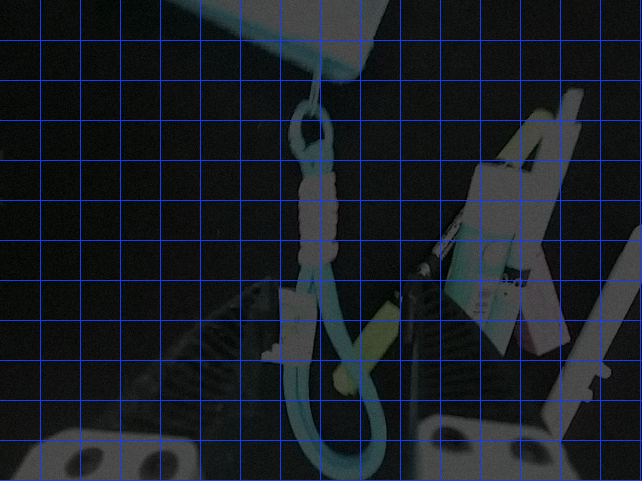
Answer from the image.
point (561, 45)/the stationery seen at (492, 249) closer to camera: stationery seen at (492, 249)
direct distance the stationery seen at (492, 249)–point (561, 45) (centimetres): 10.0
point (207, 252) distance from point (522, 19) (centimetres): 16.5
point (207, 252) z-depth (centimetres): 18.7
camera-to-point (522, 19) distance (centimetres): 19.4
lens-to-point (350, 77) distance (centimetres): 18.3
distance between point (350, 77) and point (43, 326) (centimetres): 15.7
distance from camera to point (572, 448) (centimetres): 21.4
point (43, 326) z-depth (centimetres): 18.0
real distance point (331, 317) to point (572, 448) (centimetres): 13.6
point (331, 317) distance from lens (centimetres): 18.3
